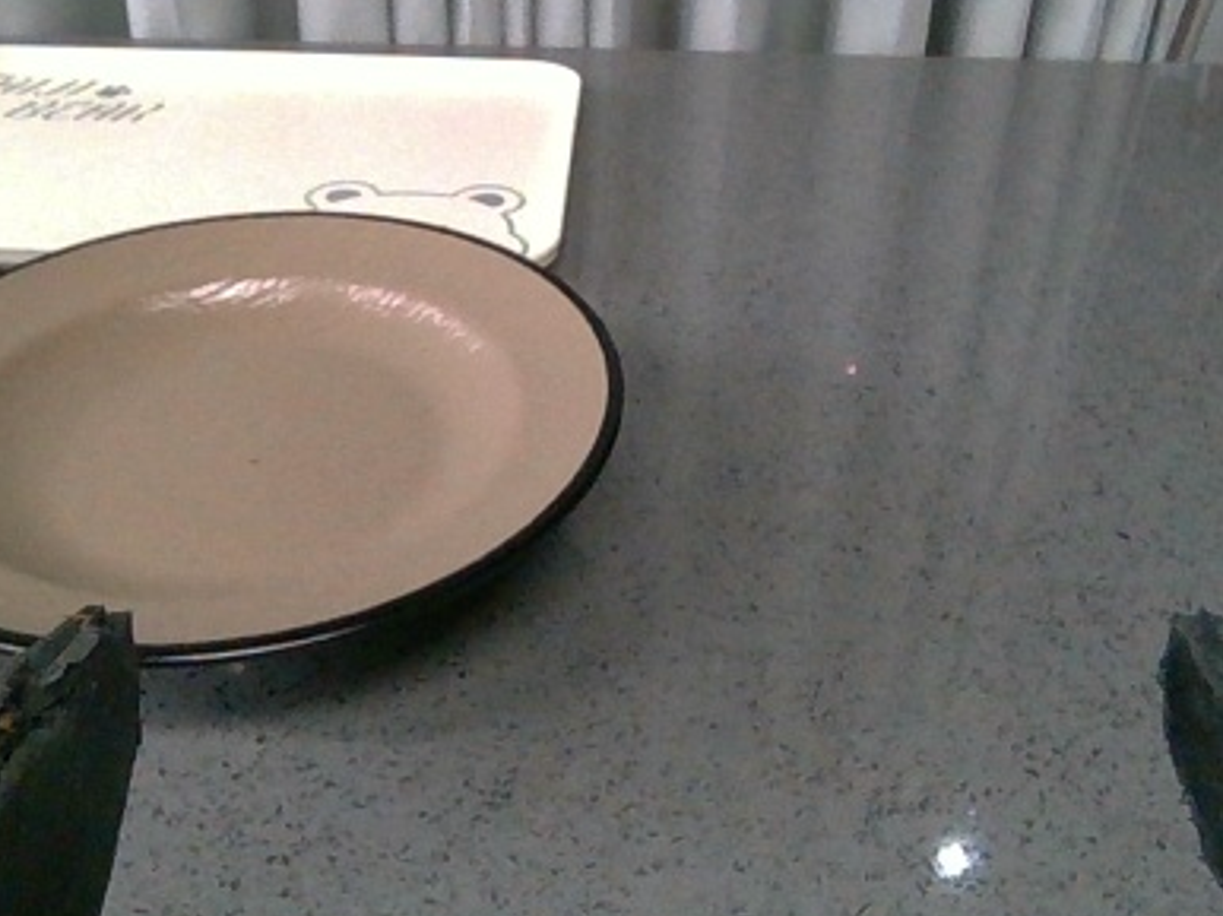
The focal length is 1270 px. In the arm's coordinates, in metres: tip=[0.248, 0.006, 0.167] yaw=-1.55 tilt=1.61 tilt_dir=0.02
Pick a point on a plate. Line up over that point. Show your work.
Plate: at (220, 429)
Going straight down, the gripper lands: below the image
Gap right in the image ≈ -0.103 m
Gap up in the image ≈ 0.253 m
Image right, in the arm's axes = (cos(yaw), sin(yaw)) = (cos(-1.55), sin(-1.55)) = (0.021, -1.000)
Image up, in the arm's axes = (-sin(yaw), cos(yaw)) = (1.000, 0.021)
Move = gap right · image right + gap up · image up = -0.103 · (0.021, -1.000) + 0.253 · (1.000, 0.021) = (0.251, 0.108) m
New position = tip + move = (0.248, 0.006) + (0.251, 0.108) = (0.499, 0.114) m
Length of the move = √(0.251² + 0.108²) = 0.273 m
Lined up already (within 0.02 m)? 0.273 ≥ 0.02, so no
